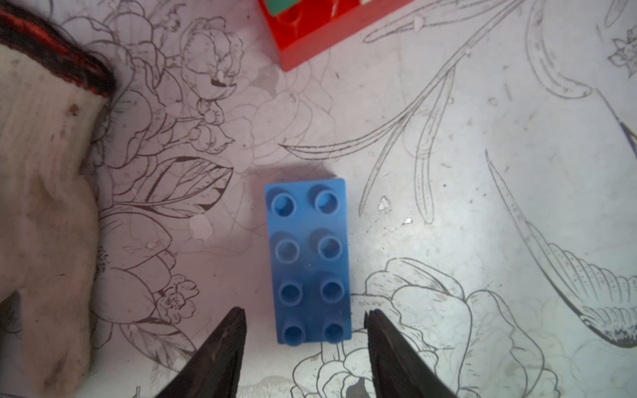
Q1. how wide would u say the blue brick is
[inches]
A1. 1.2

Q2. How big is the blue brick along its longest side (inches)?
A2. 2.5

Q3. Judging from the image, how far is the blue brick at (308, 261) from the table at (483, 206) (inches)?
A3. 3.5

